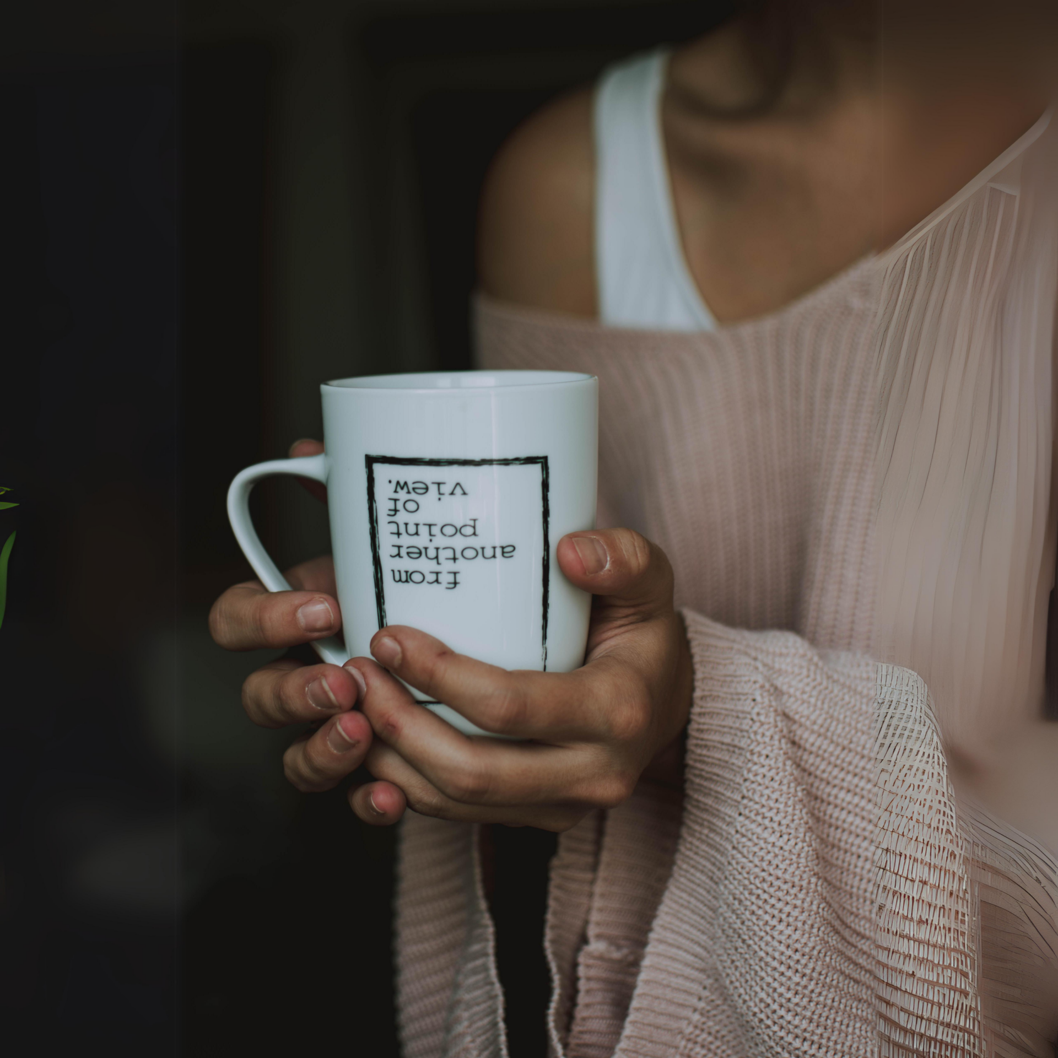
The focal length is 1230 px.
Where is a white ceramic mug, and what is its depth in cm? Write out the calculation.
Position in the image: (449, 511)
Endpoints: (240, 473), (593, 527)
Size in the image = √((593 - 240)² + (527 - 473)²) = 357 px
Actual size ≈ 9.7 cm
Distance = focal length × actual size / size in the image = 1230 × 9.7 / 357 = 33.4 cm
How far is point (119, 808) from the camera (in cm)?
40.5
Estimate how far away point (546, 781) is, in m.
0.350
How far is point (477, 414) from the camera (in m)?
0.322
